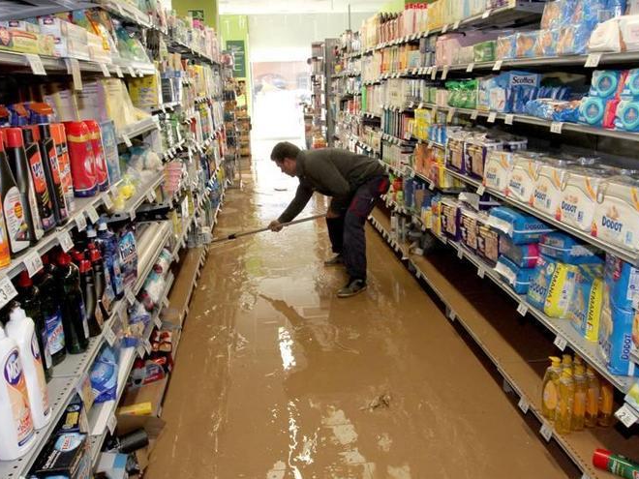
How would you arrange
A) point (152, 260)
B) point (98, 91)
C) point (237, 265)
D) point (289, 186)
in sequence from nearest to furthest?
point (98, 91)
point (152, 260)
point (237, 265)
point (289, 186)

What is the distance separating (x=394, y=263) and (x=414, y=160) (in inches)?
45.0

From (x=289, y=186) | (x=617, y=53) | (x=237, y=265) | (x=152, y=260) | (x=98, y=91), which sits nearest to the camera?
(x=617, y=53)

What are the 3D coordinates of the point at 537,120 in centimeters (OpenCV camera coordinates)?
(122, -67, 306)

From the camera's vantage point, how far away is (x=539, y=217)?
3.01m

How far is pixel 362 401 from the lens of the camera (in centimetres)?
331

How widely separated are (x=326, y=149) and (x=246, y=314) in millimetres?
1670

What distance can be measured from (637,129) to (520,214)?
3.70 feet

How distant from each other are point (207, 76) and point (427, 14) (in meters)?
3.64

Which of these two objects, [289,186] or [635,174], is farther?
[289,186]

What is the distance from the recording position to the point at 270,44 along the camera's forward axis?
1732 centimetres

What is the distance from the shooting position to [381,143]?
688cm

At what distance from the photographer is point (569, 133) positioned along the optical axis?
3.85m

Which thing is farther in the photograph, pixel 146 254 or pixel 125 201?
pixel 146 254

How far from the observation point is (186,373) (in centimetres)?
371

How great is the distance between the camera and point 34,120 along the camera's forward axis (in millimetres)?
2217

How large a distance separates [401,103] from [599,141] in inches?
100

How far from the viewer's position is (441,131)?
4.58 meters

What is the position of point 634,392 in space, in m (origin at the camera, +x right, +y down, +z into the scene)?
(1.29, 0.63, 2.22)

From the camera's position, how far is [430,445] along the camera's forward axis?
2.87 meters

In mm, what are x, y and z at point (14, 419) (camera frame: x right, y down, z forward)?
(-874, 516, 1606)

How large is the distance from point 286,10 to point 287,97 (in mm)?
4119

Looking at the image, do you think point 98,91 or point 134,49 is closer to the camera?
point 98,91
